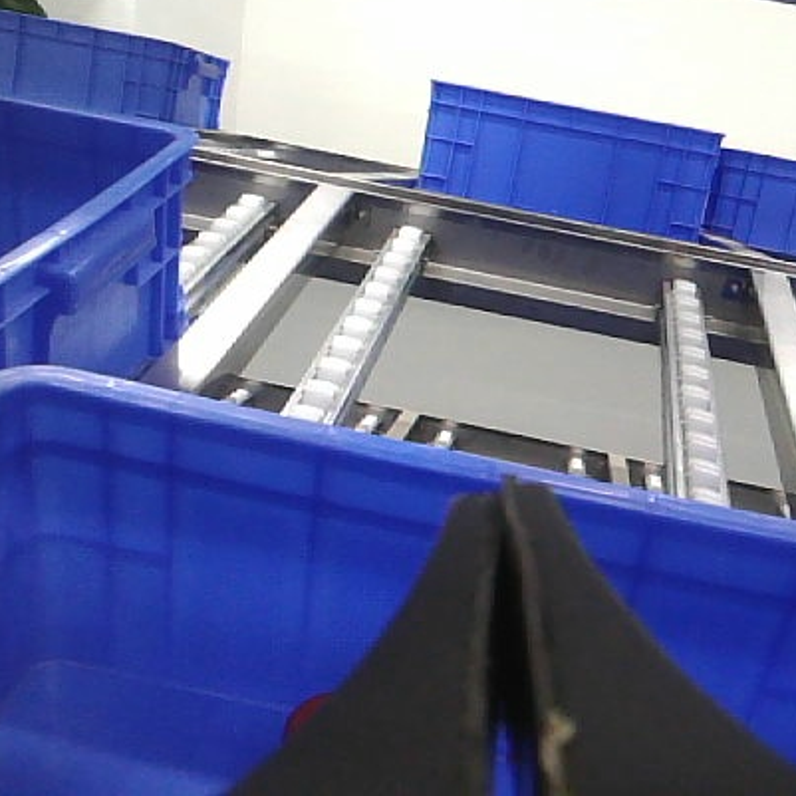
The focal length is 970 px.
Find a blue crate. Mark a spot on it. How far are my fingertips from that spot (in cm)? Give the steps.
Where the fingertips would meet: pixel (509, 565), depth ≈ 11.7 cm
Blue crate: pixel (501, 149), depth ≈ 141.8 cm
Ahead = object depth - fingertip depth = 141.8 - 11.7 = 130.1 cm
Right of the fingertips ≈ 2.2 cm
Down from the fingertips ≈ -24.6 cm
Distance = √(ahead² + right² + down²) = √(130.1² + 2.2² + (-24.6)²) = 132.4 cm
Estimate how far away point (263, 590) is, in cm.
44.2
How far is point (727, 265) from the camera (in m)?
1.056
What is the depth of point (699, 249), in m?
1.082
